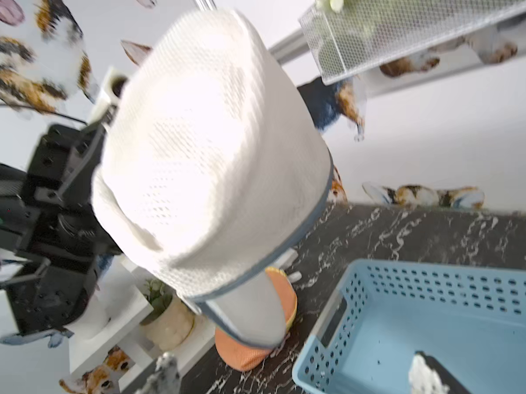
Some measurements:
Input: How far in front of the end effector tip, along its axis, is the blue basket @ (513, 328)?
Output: ~21.5cm
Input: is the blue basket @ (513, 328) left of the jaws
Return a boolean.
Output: False
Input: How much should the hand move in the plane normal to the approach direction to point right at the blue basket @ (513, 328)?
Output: 28.3cm to the right / 21.9cm down
